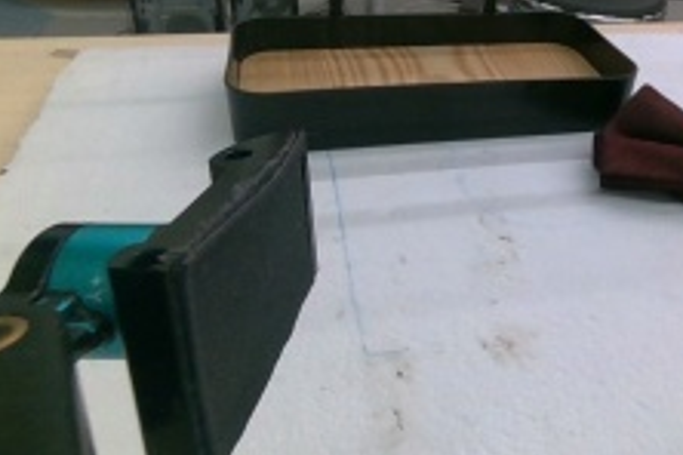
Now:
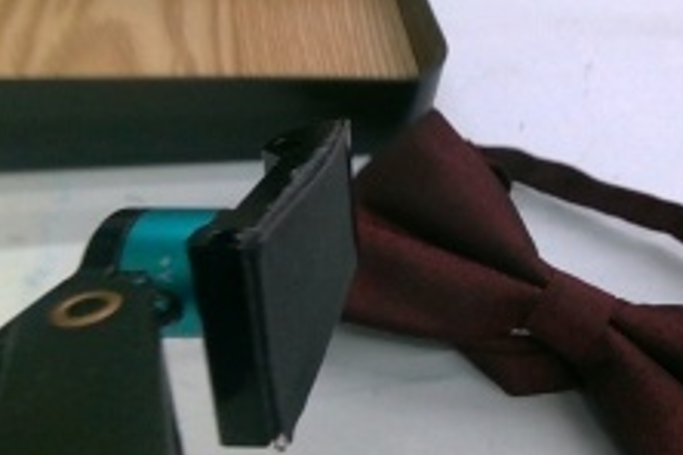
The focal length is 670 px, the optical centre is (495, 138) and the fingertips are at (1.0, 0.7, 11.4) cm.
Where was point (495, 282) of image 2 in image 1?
out of view
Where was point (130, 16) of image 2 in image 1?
[446, 71]
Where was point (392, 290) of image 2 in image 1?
[646, 161]
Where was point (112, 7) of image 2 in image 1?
[434, 69]
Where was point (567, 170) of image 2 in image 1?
out of view
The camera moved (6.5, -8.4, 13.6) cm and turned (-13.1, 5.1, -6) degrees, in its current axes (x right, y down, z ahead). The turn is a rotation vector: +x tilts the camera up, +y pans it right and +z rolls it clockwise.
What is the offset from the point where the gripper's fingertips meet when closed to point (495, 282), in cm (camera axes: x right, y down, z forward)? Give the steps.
Match in image 1: out of view, so can't triangulate
Depth by eye: about 15.1 cm
Right of the camera = (x - centre x) * depth / focal length = (495 - 495) * 15.1 / 670 = 0.0 cm
Down from the camera = (y - centre y) * depth / focal length = (282 - 138) * 15.1 / 670 = 3.2 cm
From the fingertips = (right, down, depth) - fingertips = (0.0, 3.2, 15.1) - (1.0, 0.7, 11.4) = (-1.0, 2.5, 3.7) cm
If I closed now, would that point be between the fingertips? no
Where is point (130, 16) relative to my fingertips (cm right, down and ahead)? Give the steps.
Match in image 1: (446, 71)
Lens distortion: small
With the camera's turn undone = (446, 71) rotated by (13.1, -5.1, 6) degrees = (397, -100)
Parallax in x = 397 - 130 = 267 px
Pixels from centre = 397 - 495 = -98 px
Depth = (focal length * move right - pixels from centre * move ahead) / parallax = (670 * 6.5 - (-98) * 13.6) / 267 = (4355 - (-1332.8)) / 267 = 5687.8 / 267 = 21.3 cm
Right of the camera = (x - centre x) * depth / focal length = (130 - 495) * 21.3 / 670 = -11.6 cm
Down from the camera = (y - centre y) * depth / focal length = (16 - 138) * 21.3 / 670 = -3.9 cm
From the fingertips = (right, down, depth) - fingertips = (-11.6, -3.9, 21.3) - (1.0, 0.7, 11.4) = (-12.6, -4.6, 9.9) cm
If I closed now, would that point be between the fingertips? no
